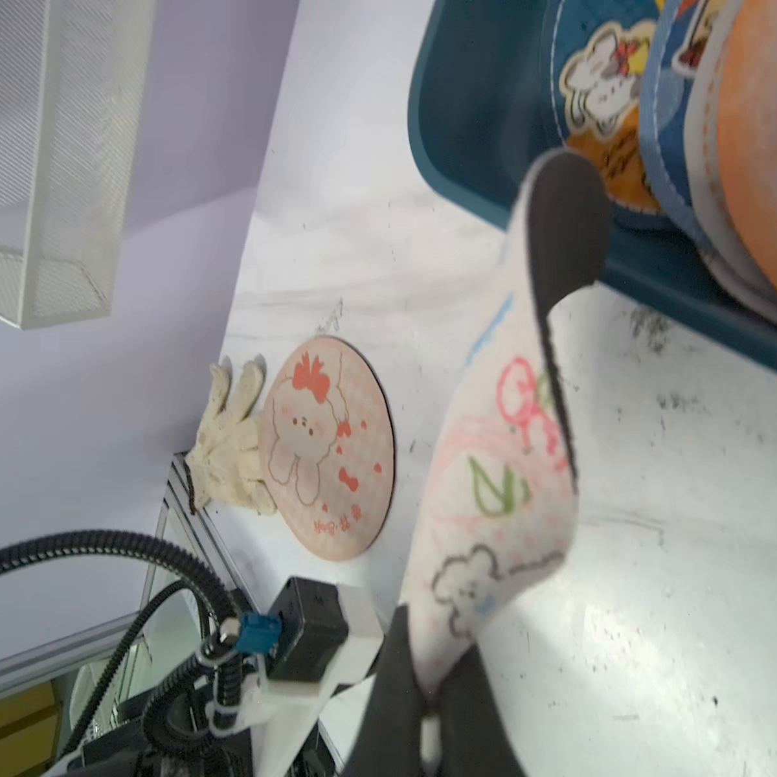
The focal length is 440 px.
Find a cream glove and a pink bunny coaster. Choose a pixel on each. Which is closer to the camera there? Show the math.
Cream glove: pixel (228, 445), depth ≈ 47.0 cm
Pink bunny coaster: pixel (325, 447), depth ≈ 37.3 cm
Compare the depths: 37.3 < 47.0
Closer: pink bunny coaster
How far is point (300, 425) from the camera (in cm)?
39.7
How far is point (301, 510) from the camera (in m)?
0.394
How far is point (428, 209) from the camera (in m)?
0.303
